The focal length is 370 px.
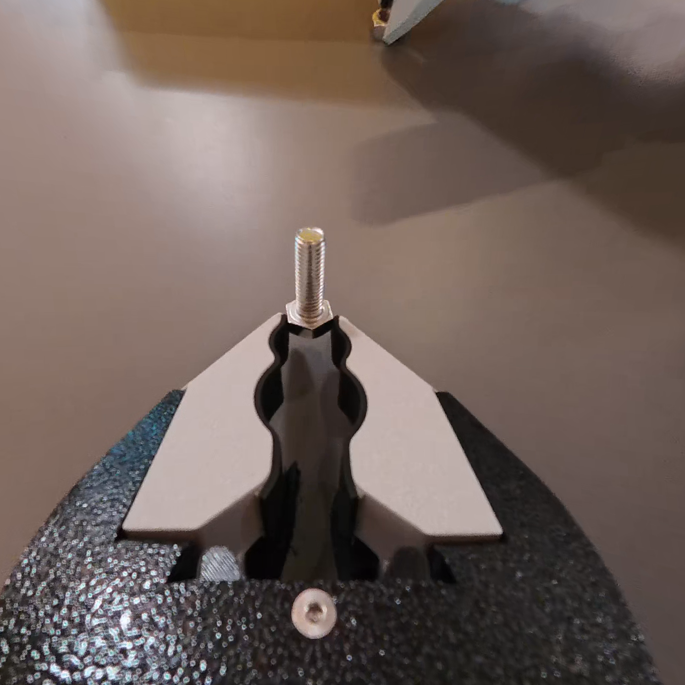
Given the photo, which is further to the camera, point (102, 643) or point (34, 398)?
point (34, 398)

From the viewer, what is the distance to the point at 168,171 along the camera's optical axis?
0.647ft

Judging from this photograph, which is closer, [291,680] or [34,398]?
[291,680]

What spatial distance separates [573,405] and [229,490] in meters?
0.13

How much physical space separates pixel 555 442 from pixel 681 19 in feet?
0.82

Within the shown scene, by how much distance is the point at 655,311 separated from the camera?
0.16 meters

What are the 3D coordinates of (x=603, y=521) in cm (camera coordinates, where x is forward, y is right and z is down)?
(13.2, 8.7, 6.1)

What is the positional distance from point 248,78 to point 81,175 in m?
0.11

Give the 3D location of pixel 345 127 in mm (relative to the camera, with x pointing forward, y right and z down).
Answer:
(205, -1, -115)

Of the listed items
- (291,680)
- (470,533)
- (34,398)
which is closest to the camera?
(291,680)

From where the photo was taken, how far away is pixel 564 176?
0.19 metres

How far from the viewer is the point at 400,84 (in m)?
0.22

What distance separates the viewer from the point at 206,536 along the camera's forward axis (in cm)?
6.0

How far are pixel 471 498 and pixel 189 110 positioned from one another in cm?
24.7

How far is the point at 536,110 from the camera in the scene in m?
0.20

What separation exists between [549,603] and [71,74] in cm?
34.3

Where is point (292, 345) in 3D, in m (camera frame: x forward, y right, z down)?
(0.159, -0.023, 0.002)

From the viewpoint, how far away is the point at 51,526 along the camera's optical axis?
0.06m

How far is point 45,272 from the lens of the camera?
0.572 feet

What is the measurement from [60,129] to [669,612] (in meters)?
0.36

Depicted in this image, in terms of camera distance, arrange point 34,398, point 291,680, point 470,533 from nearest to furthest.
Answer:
point 291,680 → point 470,533 → point 34,398

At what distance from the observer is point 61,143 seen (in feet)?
0.68
